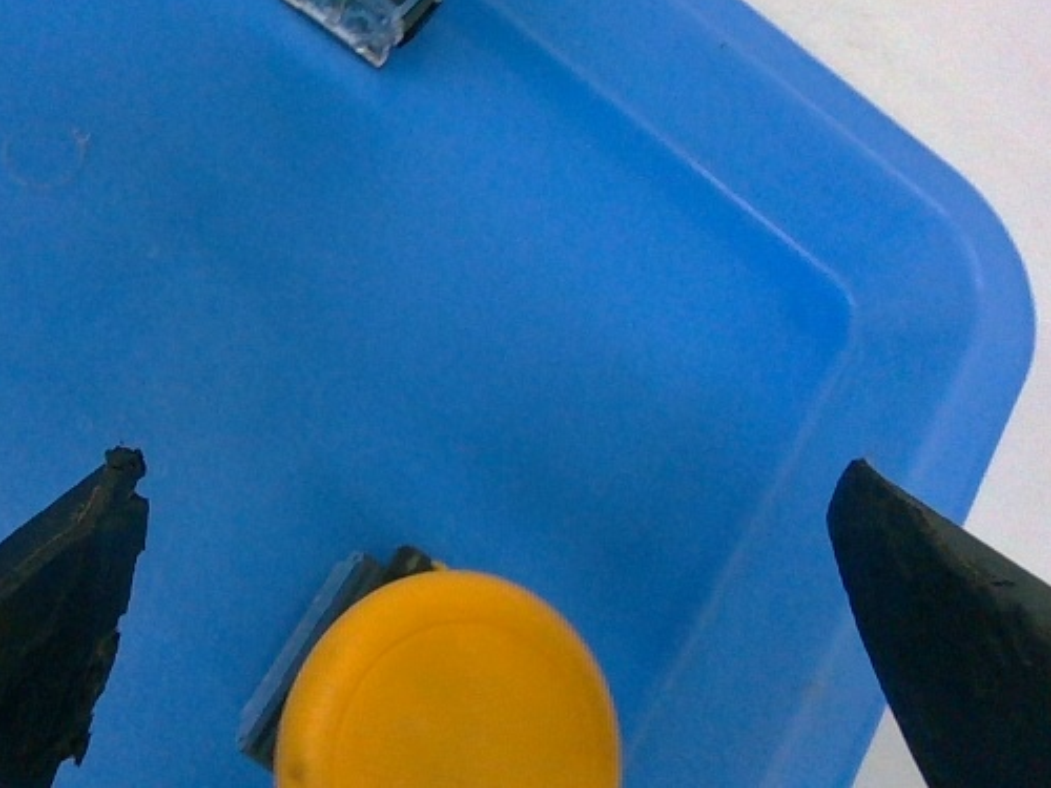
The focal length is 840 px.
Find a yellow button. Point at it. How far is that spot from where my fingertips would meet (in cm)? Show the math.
Where the fingertips would meet: pixel (488, 492), depth ≈ 10.1 cm
Yellow button: pixel (450, 688), depth ≈ 9.0 cm
Ahead = object depth − fingertip depth = 9.0 − 10.1 = -1.1 cm
Right of the fingertips ≈ -0.5 cm
Down from the fingertips ≈ 1.9 cm
Distance = √(ahead² + right² + down²) = √((-1.1)² + (-0.5)² + 1.9²) = 2.3 cm
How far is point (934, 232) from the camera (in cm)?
19.3
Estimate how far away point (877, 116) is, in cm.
19.7
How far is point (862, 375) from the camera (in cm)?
19.7
